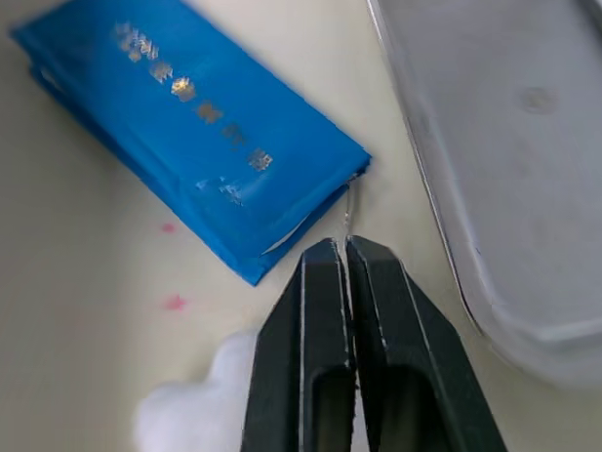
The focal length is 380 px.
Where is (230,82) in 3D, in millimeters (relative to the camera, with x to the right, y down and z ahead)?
(-35, -72, 192)

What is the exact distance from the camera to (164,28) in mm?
199

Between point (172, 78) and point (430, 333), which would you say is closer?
point (430, 333)

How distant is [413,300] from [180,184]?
12.5 cm

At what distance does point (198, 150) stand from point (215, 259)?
0.050 meters

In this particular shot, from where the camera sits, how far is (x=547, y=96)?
23.2 cm

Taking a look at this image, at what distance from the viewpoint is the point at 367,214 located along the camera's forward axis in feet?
0.624

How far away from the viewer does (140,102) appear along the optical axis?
0.179 metres

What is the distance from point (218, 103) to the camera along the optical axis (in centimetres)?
18.5

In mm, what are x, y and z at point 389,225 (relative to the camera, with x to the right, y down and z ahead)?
(44, 0, 188)

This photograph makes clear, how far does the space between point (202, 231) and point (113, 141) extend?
0.065m

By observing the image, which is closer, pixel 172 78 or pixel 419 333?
pixel 419 333

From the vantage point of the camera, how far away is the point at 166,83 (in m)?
0.186

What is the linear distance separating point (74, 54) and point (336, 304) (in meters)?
0.192

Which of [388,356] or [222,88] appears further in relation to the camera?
[222,88]

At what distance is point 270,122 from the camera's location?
185 mm

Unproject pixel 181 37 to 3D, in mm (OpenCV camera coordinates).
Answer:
(-62, -98, 199)

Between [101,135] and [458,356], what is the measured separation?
18.6 cm

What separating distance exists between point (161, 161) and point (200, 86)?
4.6 cm

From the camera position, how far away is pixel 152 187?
0.598 ft

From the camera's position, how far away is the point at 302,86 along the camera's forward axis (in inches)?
8.58
